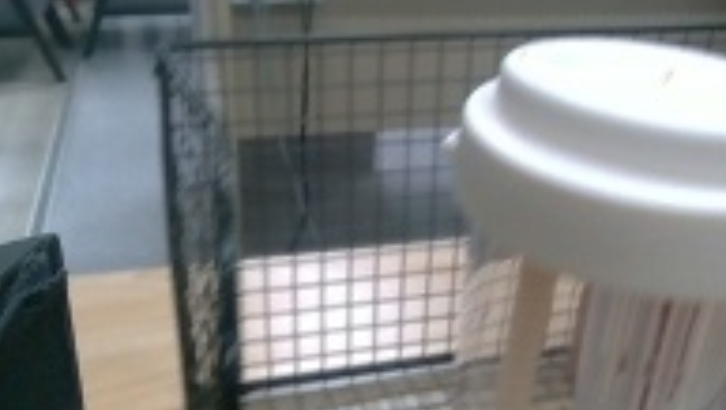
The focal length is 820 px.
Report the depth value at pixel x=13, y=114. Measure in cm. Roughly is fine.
That's 270 cm.
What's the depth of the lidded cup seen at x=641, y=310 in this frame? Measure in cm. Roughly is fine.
16 cm from the camera.
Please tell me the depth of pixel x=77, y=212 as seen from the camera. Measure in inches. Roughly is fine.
The camera is 81 in from pixel x=77, y=212.
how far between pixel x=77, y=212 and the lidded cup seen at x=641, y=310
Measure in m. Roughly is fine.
Roughly 2.03 m.
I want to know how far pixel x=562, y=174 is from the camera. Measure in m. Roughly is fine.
Estimated at 0.16 m.
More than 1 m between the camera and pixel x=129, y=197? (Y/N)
Y
